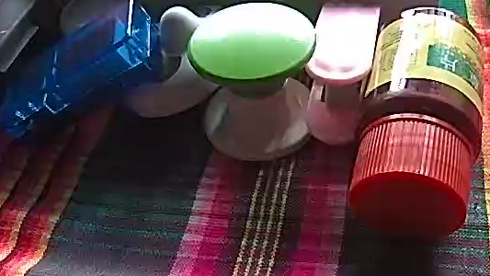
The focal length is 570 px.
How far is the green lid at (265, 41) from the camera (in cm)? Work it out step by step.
Physical span ≈ 3.3 cm
Edges: (188, 50), (315, 36)
Span in the image = √((315 - 188)² + (50 - 36)²) = 128 px
Distance from the camera = focal length × physical span / span in the image = 570 × 3.3 / 128 = 14.7 cm
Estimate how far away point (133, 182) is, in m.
0.151
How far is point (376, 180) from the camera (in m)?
0.121
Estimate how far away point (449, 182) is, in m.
0.117
